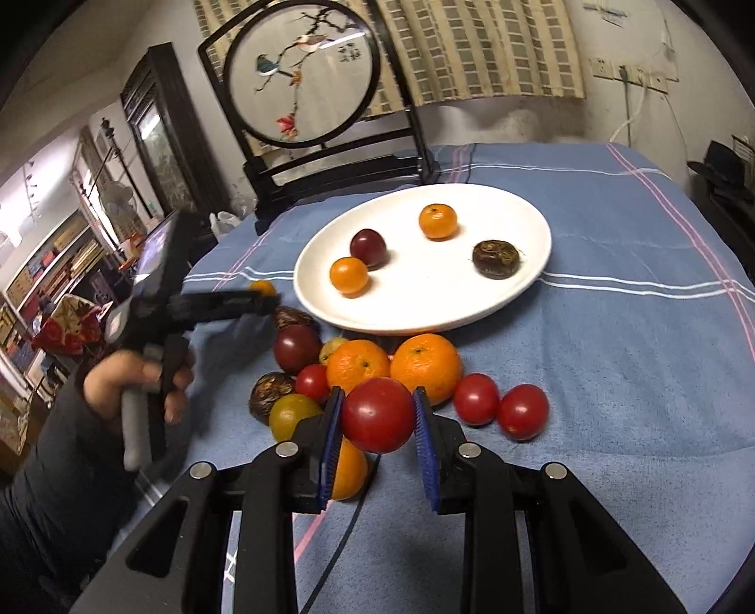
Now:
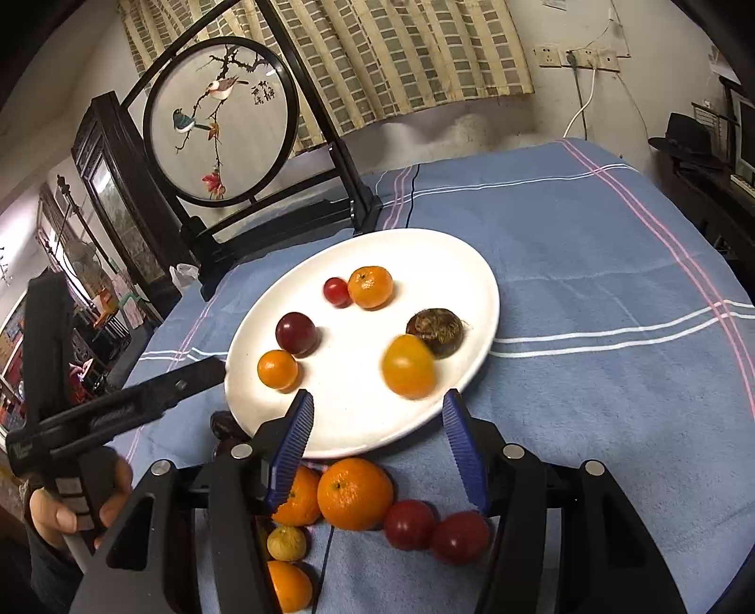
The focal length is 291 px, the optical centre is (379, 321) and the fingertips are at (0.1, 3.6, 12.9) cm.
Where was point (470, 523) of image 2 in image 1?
[534, 393]
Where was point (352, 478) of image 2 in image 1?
[431, 346]
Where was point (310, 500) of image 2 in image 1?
[382, 371]
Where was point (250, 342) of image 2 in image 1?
[317, 256]
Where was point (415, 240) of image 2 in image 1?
[479, 193]
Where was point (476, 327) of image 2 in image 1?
[530, 258]
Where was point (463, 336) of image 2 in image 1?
[518, 266]
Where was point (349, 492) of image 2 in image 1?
[429, 357]
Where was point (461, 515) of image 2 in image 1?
[525, 388]
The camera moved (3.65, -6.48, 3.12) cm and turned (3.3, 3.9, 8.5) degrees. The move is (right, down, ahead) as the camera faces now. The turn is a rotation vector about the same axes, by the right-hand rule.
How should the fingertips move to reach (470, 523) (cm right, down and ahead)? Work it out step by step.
Match in image 1: (534, 393)
Lens distortion: too large to triangulate
Estimated depth ≈ 11.1 cm
Right of the camera ≈ 4.4 cm
Down from the camera ≈ 9.8 cm
Offset = (right, down, depth) − fingertips = (4.4, 9.8, 11.1) − (0.1, 3.6, 12.9) = (4.3, 6.2, -1.8) cm
Between the fingers? no
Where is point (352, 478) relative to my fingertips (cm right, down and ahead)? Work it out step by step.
Match in image 1: (431, 346)
Lens distortion: too large to triangulate
Estimated depth ≈ 14.0 cm
Right of the camera ≈ -1.5 cm
Down from the camera ≈ 8.5 cm
Offset = (right, down, depth) − fingertips = (-1.5, 8.5, 14.0) − (0.1, 3.6, 12.9) = (-1.6, 4.9, 1.1) cm
Between the fingers? no
